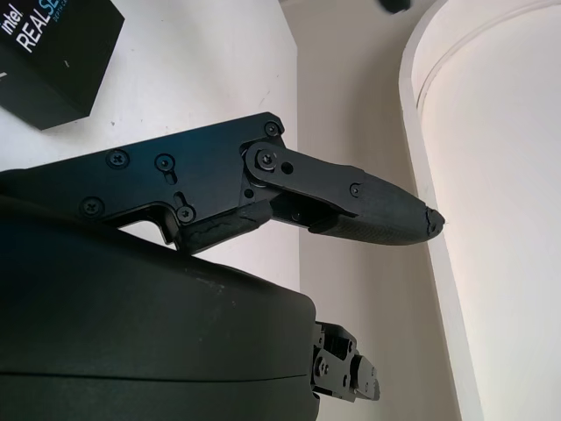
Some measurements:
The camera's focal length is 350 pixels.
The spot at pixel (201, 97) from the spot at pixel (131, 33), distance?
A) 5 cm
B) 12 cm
B

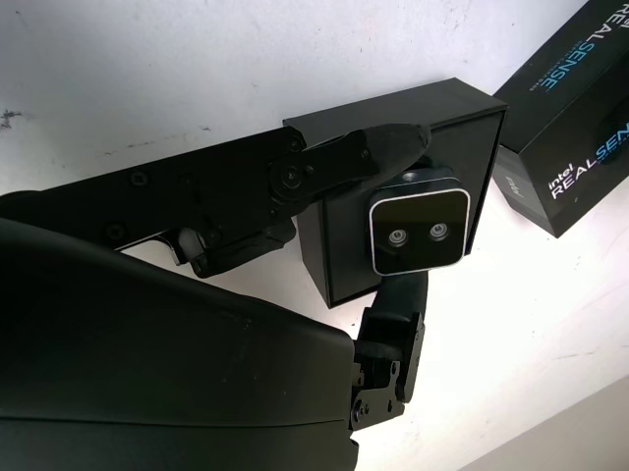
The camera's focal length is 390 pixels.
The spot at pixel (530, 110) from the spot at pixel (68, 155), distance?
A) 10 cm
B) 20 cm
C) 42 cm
B

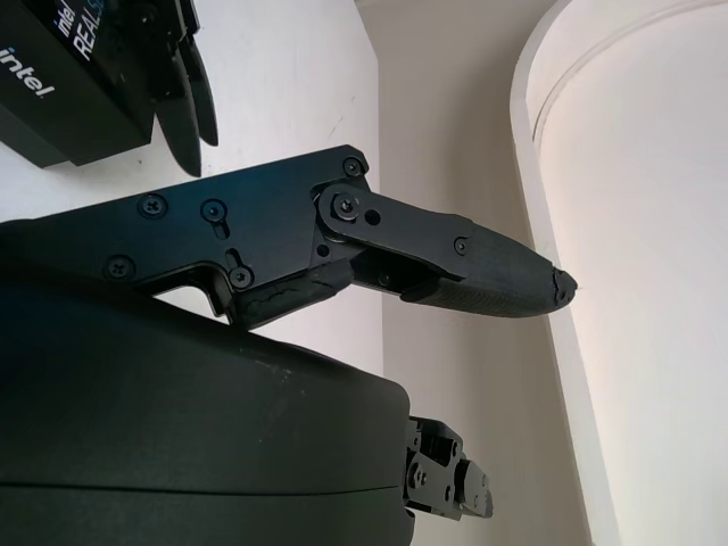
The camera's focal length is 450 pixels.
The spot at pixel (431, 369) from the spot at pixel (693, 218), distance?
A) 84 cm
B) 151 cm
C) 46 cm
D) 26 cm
C

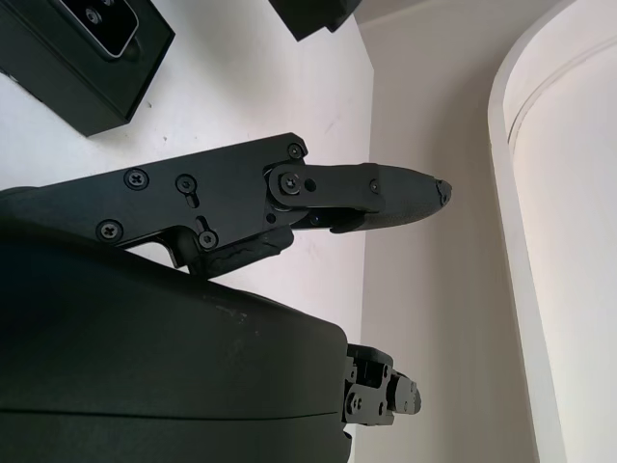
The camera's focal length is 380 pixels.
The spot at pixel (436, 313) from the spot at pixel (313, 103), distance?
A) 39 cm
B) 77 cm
A

